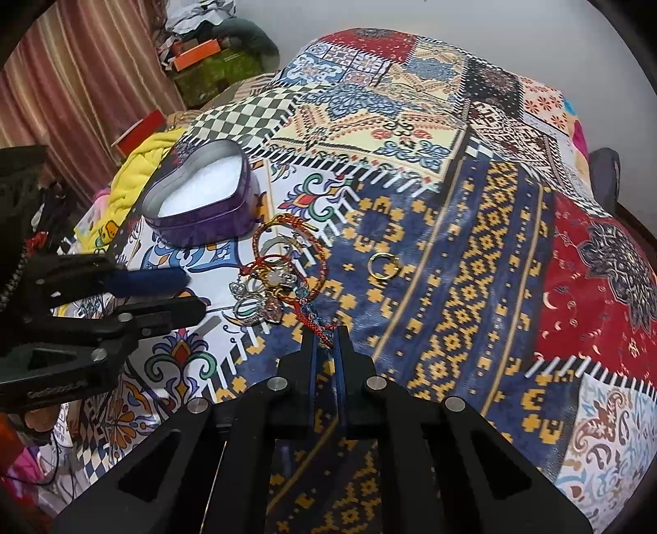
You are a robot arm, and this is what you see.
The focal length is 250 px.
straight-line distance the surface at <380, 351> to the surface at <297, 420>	71 mm
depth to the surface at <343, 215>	174 mm
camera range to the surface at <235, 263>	167 mm
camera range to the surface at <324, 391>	115 mm
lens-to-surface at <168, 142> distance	418 mm
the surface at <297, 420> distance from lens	67 mm
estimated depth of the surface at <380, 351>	126 mm
